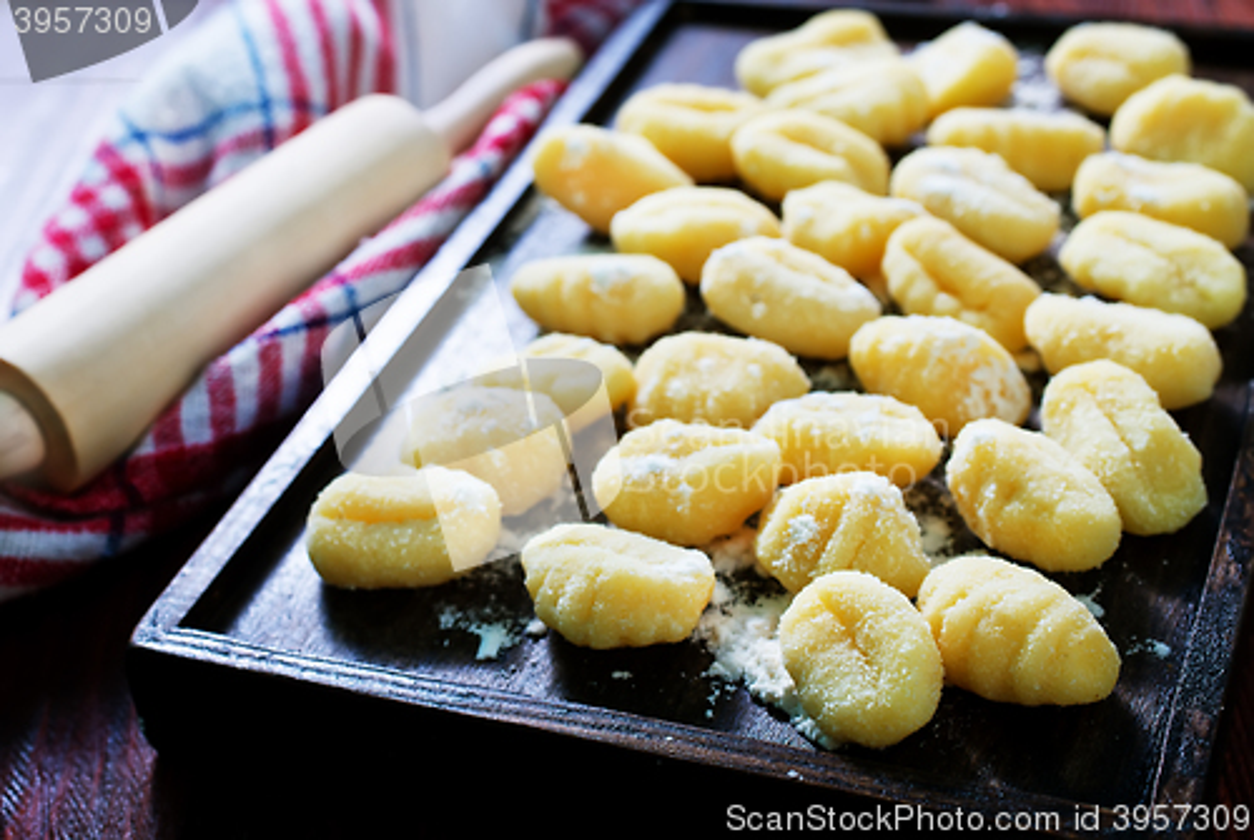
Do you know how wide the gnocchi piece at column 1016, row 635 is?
1.9 centimetres
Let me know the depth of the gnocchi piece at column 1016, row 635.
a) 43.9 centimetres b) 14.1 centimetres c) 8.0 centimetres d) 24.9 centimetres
d)
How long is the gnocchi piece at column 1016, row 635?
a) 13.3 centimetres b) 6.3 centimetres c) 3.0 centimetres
c)
